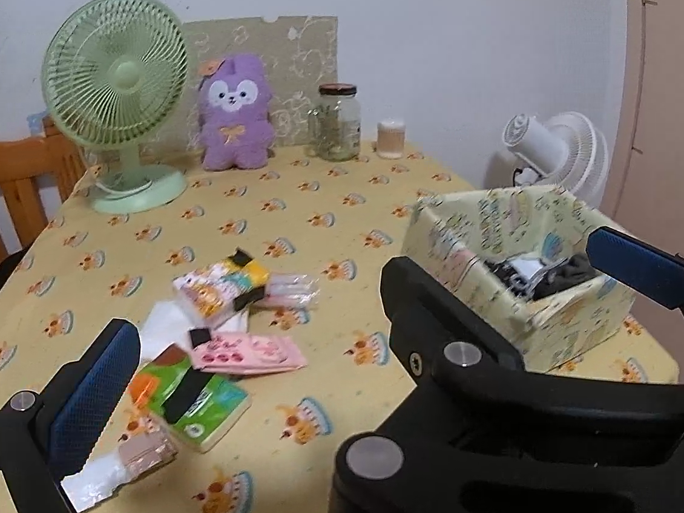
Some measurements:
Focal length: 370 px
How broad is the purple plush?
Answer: 0.126 metres
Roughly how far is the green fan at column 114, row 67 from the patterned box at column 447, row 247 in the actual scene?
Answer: 0.423 metres
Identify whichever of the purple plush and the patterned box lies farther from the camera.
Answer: The purple plush
